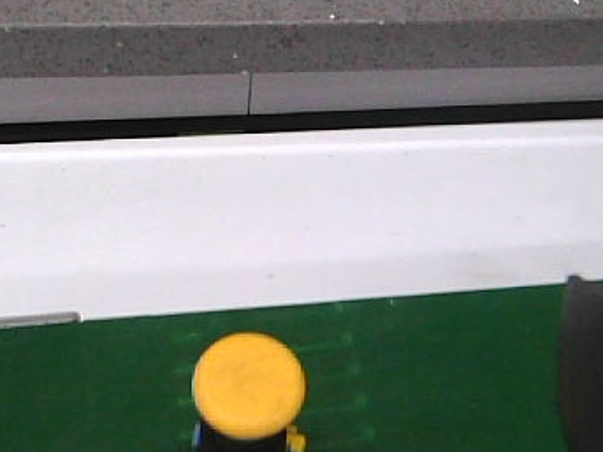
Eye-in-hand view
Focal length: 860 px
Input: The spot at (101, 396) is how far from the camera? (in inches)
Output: 14.5in
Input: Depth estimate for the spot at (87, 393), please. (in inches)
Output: 14.5in
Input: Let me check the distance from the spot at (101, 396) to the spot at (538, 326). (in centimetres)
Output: 20.0cm
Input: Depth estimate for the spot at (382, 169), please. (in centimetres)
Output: 56.1cm
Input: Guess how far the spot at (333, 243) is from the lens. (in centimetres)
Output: 51.7cm
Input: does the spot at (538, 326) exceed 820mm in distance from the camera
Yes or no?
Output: No
